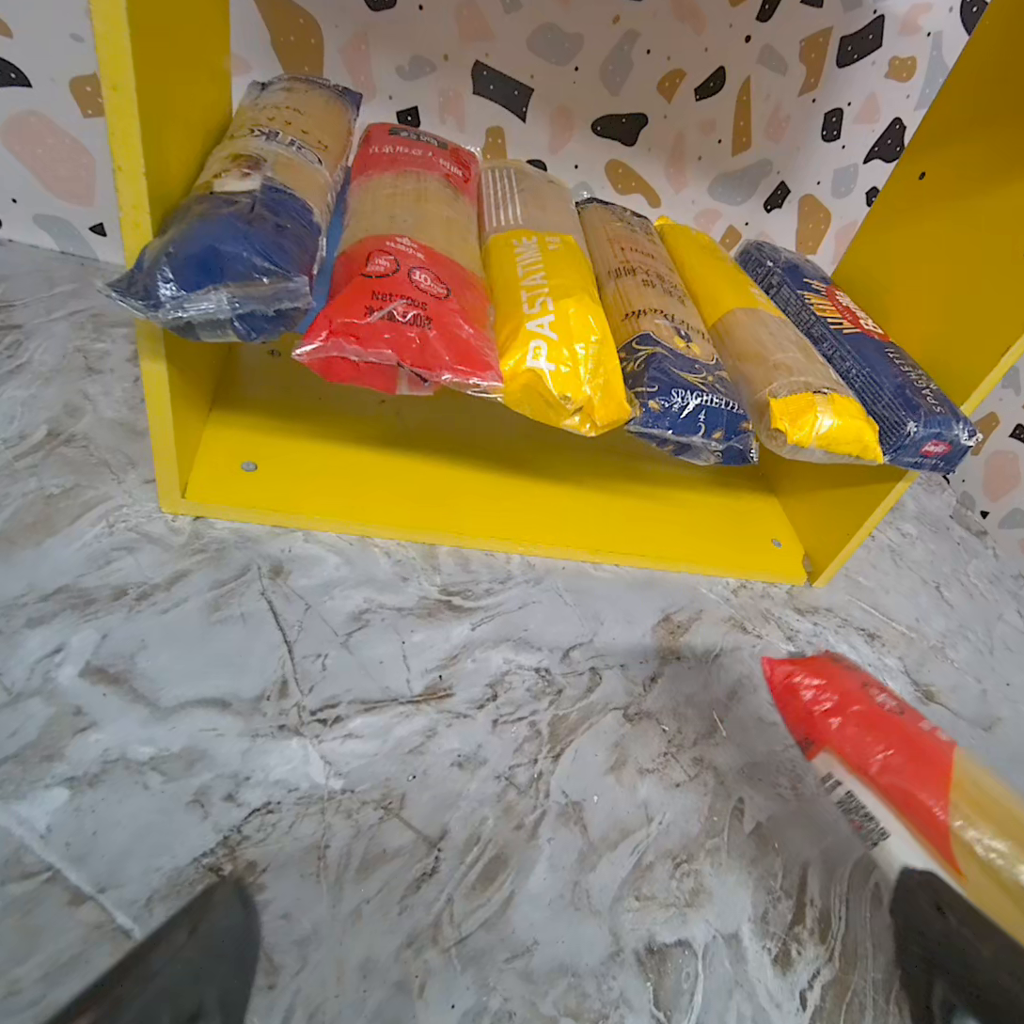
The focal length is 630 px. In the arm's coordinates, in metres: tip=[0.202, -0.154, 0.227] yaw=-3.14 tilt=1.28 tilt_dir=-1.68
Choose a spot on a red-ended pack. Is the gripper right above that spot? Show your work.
Red-ended pack: at (399, 334)
Spot straight below the gripper: below the image
Error right in the image ≈ -0.063 m
Error up in the image ≈ 0.233 m
Image right, in the arm's axes = (cos(yaw), sin(yaw)) = (cos(-3.14), sin(-3.14)) = (-1.000, -0.002)
Image up, in the arm's axes = (-sin(yaw), cos(yaw)) = (0.002, -1.000)
Move = error right × image right + error up × image up = -0.063 × (-1.000, -0.002) + 0.233 × (0.002, -1.000) = (0.063, -0.233) m
Target = tip + move = (0.202, -0.154) + (0.063, -0.233) = (0.265, -0.387) m
Distance to move = √(0.063² + (-0.233)²) = 0.241 m
Lined up (within 0.02 m)? 0.241 ≥ 0.02, so no
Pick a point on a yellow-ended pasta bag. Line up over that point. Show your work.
Yellow-ended pasta bag: at (812, 424)
Spot straight below the gripper: below the image
Error right in the image ≈ 0.169 m
Error up in the image ≈ 0.286 m
Image right, in the arm's axes = (cos(yaw), sin(yaw)) = (cos(-3.14), sin(-3.14)) = (-1.000, -0.002)
Image up, in the arm's axes = (-sin(yaw), cos(yaw)) = (0.002, -1.000)
Move = error right × image right + error up × image up = 0.169 × (-1.000, -0.002) + 0.286 × (0.002, -1.000) = (-0.168, -0.286) m
Target = tip + move = (0.202, -0.154) + (-0.168, -0.286) = (0.034, -0.440) m
Distance to move = √((-0.168)² + (-0.286)²) = 0.332 m
Lined up before the move (within 0.02 m)? 0.332 ≥ 0.02, so no
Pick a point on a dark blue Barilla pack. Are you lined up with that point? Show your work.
Dark blue Barilla pack: at (925, 432)
Spot straight below the gripper: below the image
Error right in the image ≈ 0.258 m
Error up in the image ≈ 0.313 m
Image right, in the arm's axes = (cos(yaw), sin(yaw)) = (cos(-3.14), sin(-3.14)) = (-1.000, -0.002)
Image up, in the arm's axes = (-sin(yaw), cos(yaw)) = (0.002, -1.000)
Move = error right × image right + error up × image up = 0.258 × (-1.000, -0.002) + 0.313 × (0.002, -1.000) = (-0.257, -0.314) m
Target = tip + move = (0.202, -0.154) + (-0.257, -0.314) = (-0.055, -0.468) m
Distance to move = √((-0.257)² + (-0.314)²) = 0.406 m
Lined up (within 0.02 m)? 0.406 ≥ 0.02, so no
